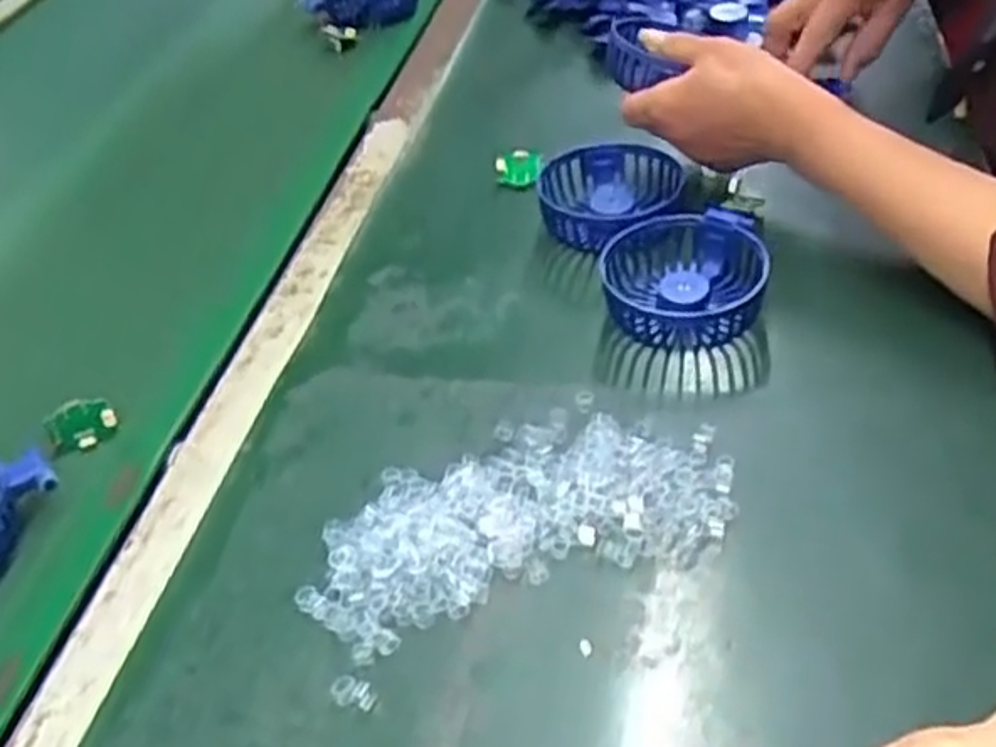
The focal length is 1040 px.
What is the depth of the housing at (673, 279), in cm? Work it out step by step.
Edges: (599, 273), (771, 273)
Real size ≈ 9.4 cm
Size in the image = 771 − 599 = 172 px
Depth = focal length × real size ÷ size in the image = 1040 × 9.4 ÷ 172 = 56.8 cm
